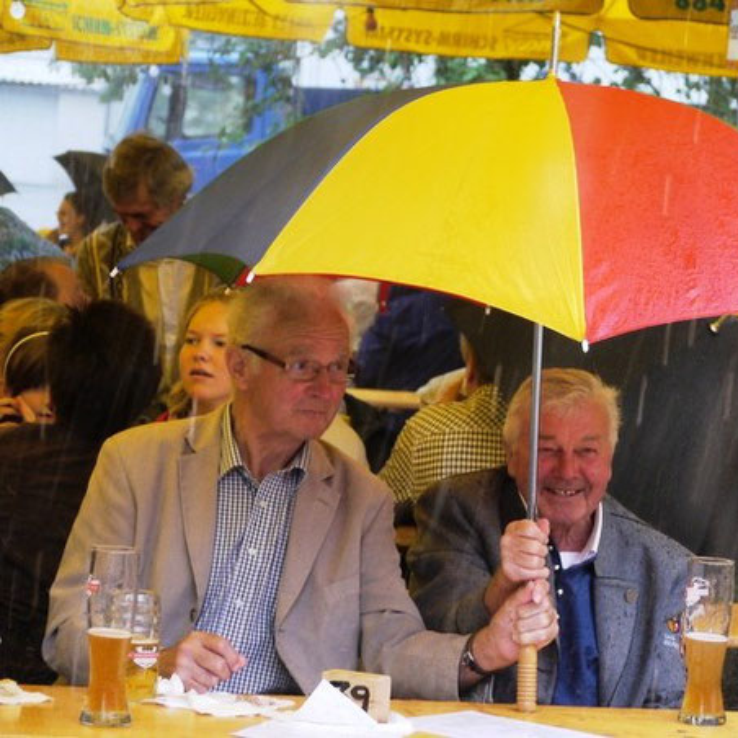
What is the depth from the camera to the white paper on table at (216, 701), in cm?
492.9
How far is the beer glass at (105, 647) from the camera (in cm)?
470.2
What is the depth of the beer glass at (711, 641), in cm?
505.2
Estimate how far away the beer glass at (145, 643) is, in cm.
480.5
